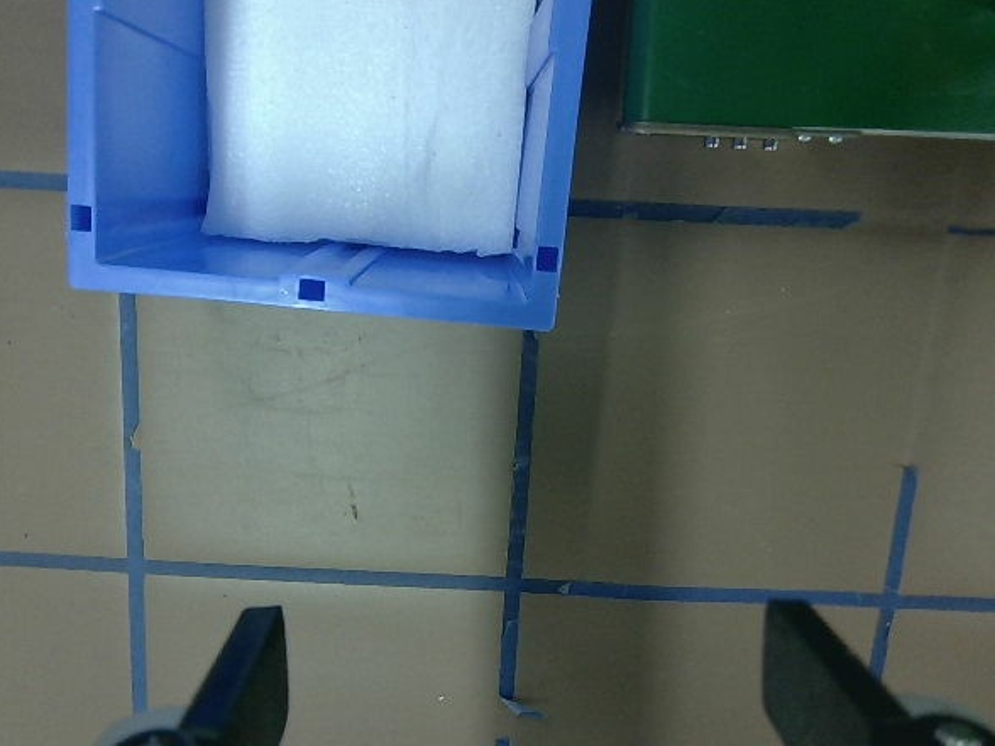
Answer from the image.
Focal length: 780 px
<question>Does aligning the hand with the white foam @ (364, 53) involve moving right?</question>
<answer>No.</answer>
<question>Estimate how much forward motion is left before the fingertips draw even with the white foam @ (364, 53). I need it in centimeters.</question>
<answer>Roughly 26.1 cm.</answer>
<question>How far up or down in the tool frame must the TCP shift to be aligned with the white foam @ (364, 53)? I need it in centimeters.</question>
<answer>Up: 17.7 cm.</answer>
